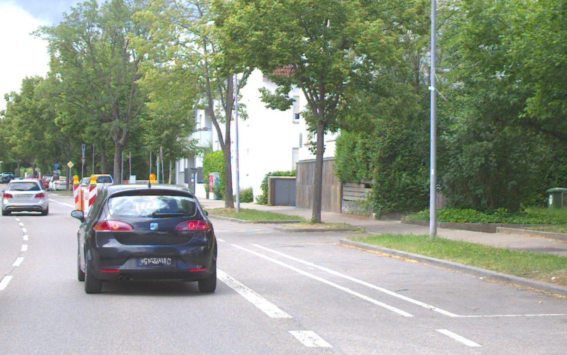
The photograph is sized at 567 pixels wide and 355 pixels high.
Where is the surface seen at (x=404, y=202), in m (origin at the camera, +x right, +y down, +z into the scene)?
(3.99, 0.81, 52.33)

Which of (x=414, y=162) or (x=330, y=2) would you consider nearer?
(x=330, y=2)

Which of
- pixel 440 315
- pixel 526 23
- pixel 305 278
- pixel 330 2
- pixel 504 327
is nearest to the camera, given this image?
pixel 504 327

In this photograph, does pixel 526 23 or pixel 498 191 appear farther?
pixel 498 191

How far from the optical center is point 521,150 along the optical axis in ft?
148

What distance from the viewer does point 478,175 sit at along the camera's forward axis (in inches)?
1751

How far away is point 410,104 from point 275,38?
463cm

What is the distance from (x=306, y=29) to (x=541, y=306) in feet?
81.1

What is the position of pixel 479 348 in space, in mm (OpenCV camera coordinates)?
(1801, 1556, 14541)

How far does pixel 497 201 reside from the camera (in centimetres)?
4477

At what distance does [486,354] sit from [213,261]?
20.6 feet

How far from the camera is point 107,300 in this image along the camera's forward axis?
19.9 m

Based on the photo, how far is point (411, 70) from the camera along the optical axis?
5265cm

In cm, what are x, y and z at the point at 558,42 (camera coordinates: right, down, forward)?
(502, -245, 2902)

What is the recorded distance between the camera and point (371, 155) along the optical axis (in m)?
53.8

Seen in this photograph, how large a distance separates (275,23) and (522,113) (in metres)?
7.94

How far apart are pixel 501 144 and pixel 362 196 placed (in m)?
17.3

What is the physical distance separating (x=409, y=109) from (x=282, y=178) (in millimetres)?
35332

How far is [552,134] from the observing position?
1538 inches

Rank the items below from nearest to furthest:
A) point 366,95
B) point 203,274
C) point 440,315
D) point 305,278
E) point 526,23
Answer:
point 440,315, point 203,274, point 305,278, point 526,23, point 366,95

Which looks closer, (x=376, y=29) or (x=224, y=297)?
(x=224, y=297)

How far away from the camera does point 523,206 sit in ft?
148

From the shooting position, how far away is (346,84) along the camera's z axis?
4365 centimetres
